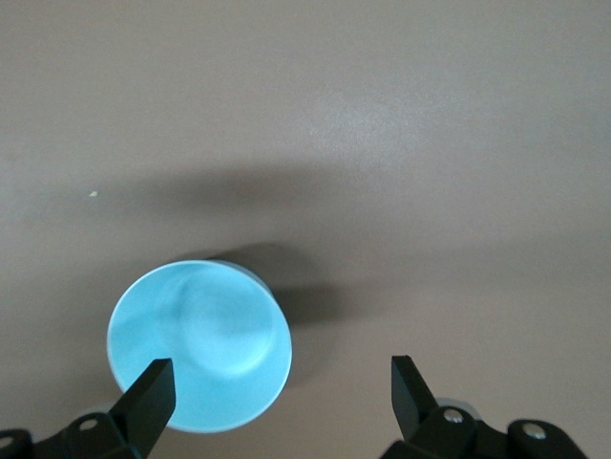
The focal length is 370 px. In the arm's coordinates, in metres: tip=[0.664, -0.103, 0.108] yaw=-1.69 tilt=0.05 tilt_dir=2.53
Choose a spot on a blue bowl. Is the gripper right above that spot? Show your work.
Blue bowl: pixel (208, 316)
Where the gripper would land: (295, 285)
Offset right in the picture ≈ -0.068 m
Offset up in the picture ≈ -0.024 m
Picture right, in the arm's axes = (cos(yaw), sin(yaw)) = (cos(-1.69), sin(-1.69)) = (-0.119, -0.993)
Picture up, in the arm's axes = (-sin(yaw), cos(yaw)) = (0.993, -0.119)
Move = offset right × picture right + offset up × picture up = -0.068 × (-0.119, -0.993) + (-0.024) × (0.993, -0.119) = (-0.016, 0.070) m
Goal = tip + move = (0.664, -0.103) + (-0.016, 0.070) = (0.648, -0.033) m
Distance to move = √((-0.016)² + 0.070²) = 0.072 m
Lined up (within 0.02 m)? 0.072 ≥ 0.02, so no
